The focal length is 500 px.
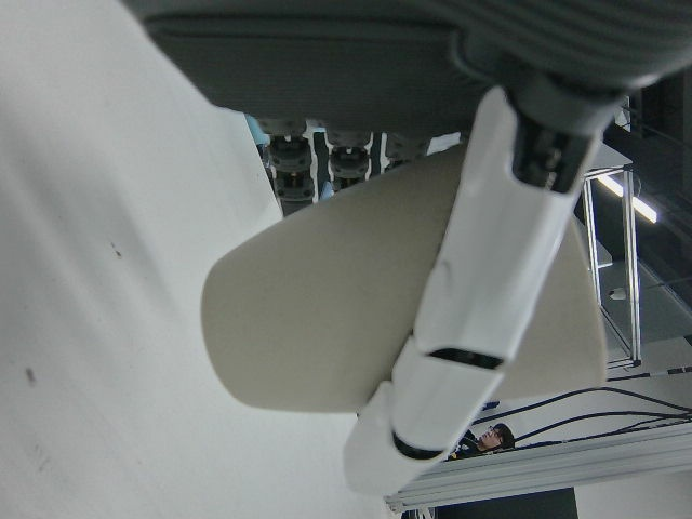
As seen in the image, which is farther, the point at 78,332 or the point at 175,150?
the point at 175,150

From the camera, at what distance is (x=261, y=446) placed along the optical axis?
0.40 m

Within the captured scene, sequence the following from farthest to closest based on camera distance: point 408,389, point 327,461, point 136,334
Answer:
point 327,461
point 136,334
point 408,389

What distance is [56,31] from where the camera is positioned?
27.5 cm

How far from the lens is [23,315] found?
0.21 m

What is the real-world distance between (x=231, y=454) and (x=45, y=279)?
190 millimetres

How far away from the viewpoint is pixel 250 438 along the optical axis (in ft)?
1.27

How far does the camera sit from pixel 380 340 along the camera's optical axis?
0.377 feet

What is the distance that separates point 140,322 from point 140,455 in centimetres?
7.2

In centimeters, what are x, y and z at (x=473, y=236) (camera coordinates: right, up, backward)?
(2.0, 0.3, -8.1)

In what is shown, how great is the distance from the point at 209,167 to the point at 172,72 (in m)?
0.08

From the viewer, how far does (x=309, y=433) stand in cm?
52.3

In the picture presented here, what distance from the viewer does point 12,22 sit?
0.24 metres

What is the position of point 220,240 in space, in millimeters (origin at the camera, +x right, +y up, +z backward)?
(-107, 14, -418)

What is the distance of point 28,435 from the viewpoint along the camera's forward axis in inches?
7.90

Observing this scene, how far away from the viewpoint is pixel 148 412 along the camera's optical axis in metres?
0.28

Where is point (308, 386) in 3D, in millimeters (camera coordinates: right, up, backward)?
(-10, -32, -124)

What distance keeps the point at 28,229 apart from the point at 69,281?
31 millimetres

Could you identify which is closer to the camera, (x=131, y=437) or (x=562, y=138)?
(x=562, y=138)

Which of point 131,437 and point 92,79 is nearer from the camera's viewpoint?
point 131,437

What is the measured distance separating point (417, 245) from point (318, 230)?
26 millimetres

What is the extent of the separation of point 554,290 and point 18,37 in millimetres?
276

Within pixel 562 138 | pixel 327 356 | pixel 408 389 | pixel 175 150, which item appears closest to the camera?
pixel 562 138
